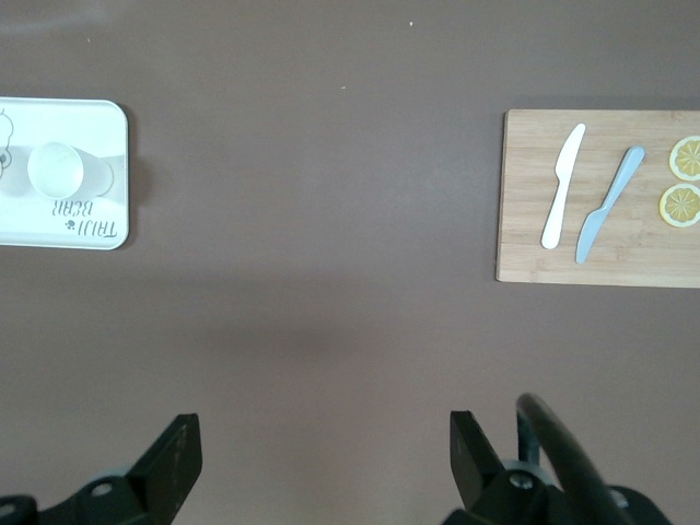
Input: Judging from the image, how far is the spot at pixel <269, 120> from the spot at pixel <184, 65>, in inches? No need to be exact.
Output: 6 in
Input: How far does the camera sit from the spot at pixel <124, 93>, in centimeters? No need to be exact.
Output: 62 cm
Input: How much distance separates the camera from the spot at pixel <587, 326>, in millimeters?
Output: 609 mm
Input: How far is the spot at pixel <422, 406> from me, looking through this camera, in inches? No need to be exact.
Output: 25 in
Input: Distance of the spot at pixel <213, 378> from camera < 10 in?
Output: no
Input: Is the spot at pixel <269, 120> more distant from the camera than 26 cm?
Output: yes
